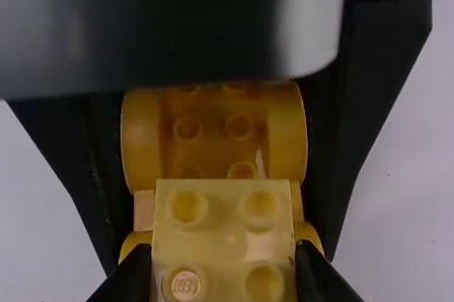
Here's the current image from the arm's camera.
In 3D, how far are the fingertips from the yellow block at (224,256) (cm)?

The yellow block at (224,256) is 0.9 centimetres away.

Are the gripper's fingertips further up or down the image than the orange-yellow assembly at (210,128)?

The gripper's fingertips are further down in the image.

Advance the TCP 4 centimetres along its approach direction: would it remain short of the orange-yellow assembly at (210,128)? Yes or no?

no

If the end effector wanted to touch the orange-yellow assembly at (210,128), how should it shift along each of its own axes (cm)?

You'd move 0.3 centimetres to the left, 2.4 centimetres up and 2.5 centimetres forward.

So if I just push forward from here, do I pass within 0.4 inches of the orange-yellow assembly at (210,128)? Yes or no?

no

